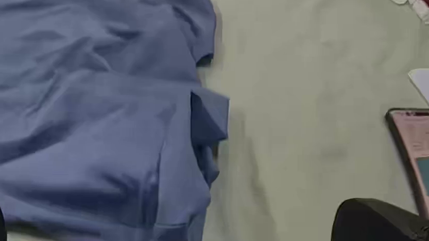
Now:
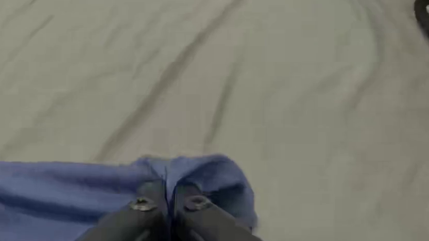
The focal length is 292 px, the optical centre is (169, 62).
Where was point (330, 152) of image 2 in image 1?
[297, 43]
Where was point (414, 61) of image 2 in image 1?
out of view
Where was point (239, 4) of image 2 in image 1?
out of view
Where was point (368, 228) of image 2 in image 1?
[347, 95]
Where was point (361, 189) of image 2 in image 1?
[333, 67]
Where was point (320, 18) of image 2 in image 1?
out of view
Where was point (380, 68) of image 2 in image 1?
out of view
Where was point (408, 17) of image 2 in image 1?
out of view
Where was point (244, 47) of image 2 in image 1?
out of view
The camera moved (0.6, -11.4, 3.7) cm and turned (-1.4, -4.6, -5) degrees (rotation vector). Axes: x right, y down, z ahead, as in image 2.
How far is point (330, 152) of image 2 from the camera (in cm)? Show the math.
In image 1: (297, 43)
Lens distortion: too large to triangulate
Depth ≈ 28.0 cm
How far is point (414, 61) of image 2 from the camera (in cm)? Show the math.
In image 1: out of view, so can't triangulate
Depth ≈ 39.2 cm
